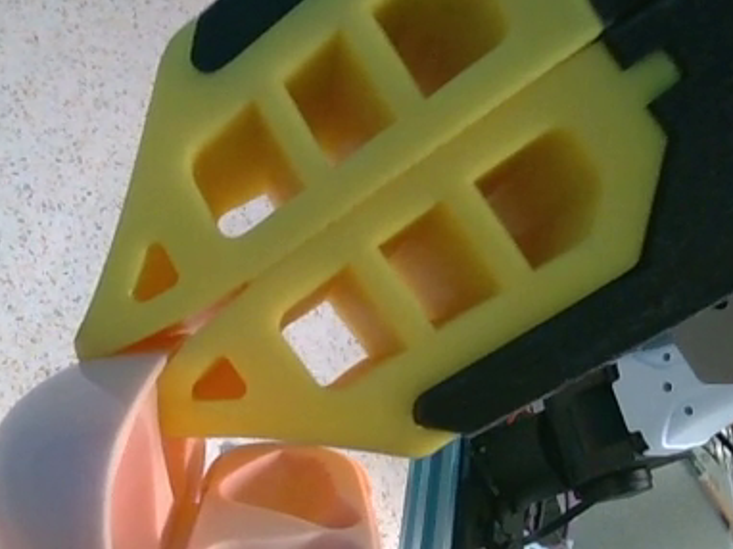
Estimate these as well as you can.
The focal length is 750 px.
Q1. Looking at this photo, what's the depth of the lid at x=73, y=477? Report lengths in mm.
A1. 58mm

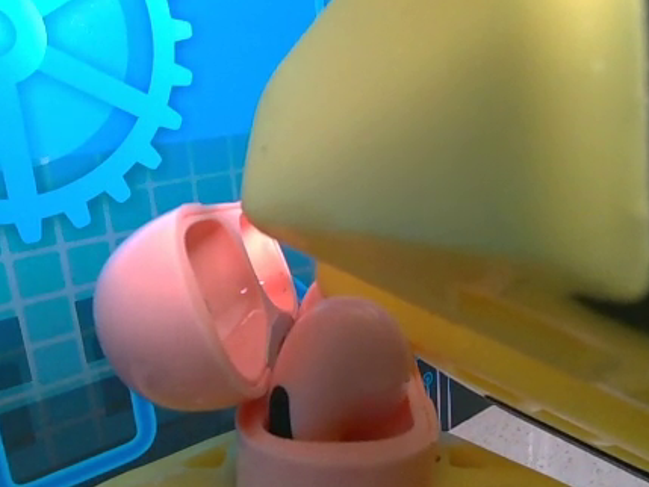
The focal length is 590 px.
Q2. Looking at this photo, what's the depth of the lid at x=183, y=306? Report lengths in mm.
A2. 56mm

